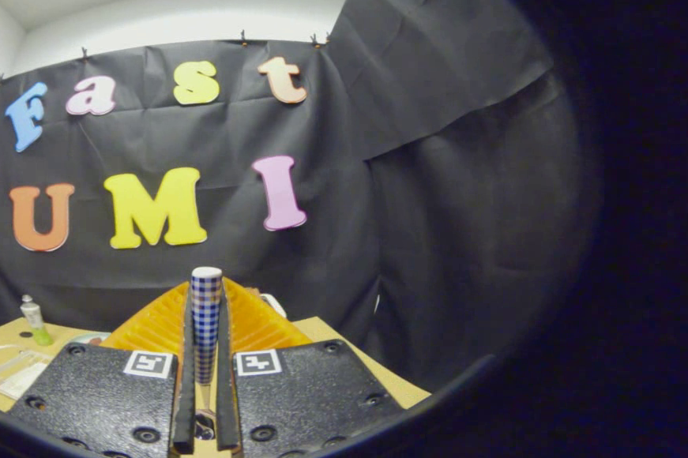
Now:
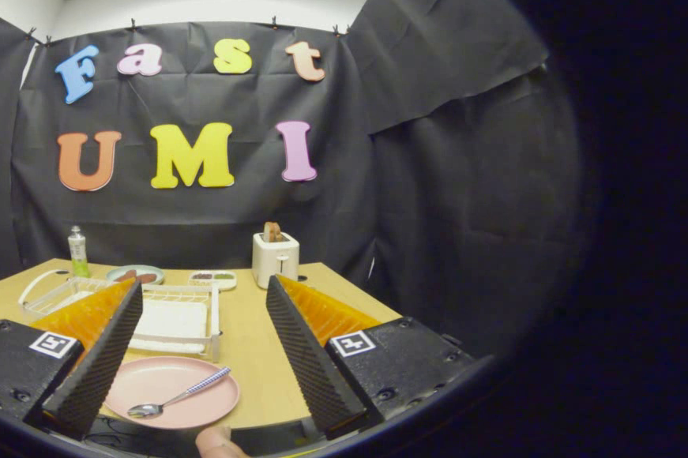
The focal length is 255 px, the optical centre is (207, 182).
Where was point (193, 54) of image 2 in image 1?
[151, 85]
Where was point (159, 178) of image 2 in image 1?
[119, 237]
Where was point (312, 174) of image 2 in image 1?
[301, 218]
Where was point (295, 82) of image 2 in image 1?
[271, 107]
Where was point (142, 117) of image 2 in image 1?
[95, 165]
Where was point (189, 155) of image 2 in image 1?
[151, 209]
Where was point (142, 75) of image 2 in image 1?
[93, 115]
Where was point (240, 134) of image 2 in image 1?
[210, 179]
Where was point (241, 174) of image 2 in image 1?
[215, 226]
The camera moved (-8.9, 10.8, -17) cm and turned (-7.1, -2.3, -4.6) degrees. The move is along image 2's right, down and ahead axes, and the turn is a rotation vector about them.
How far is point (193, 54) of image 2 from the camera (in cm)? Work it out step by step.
Match in image 1: (151, 85)
Lens distortion: too large to triangulate
Depth by eye ≈ 108.0 cm
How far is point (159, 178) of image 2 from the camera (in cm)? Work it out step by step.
Match in image 1: (119, 237)
Lens distortion: too large to triangulate
Depth by eye ≈ 103.4 cm
